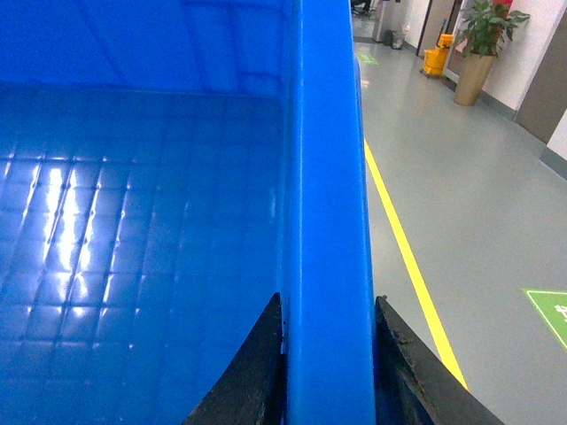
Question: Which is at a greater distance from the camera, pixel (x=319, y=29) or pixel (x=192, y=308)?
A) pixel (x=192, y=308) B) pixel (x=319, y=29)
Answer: A

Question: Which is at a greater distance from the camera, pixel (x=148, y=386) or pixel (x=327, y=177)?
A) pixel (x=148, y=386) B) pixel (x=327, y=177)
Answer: A

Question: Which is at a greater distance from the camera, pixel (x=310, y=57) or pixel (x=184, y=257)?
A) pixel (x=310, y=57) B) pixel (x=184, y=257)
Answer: B

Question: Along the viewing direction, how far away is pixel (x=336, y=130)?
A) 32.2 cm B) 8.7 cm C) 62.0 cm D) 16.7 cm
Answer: B

